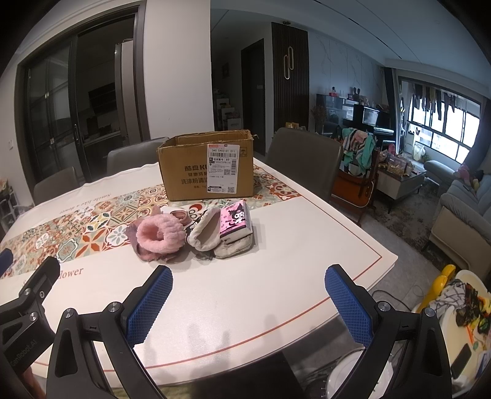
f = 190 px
Operator: which one closer to camera, the pink tissue pack or the brown cardboard box?
1. the brown cardboard box
2. the pink tissue pack
Robot: 2
Operator: Tell me how wide the pink tissue pack is.
1. 22.4 centimetres
2. 11.0 centimetres
3. 5.4 centimetres
Robot: 3
Operator: How far do you reckon the pink tissue pack at <236, 226> is from the brown cardboard box at <183, 155>?
1. 86.3 centimetres
2. 55.2 centimetres
3. 35.3 centimetres
4. 22.6 centimetres
Robot: 4
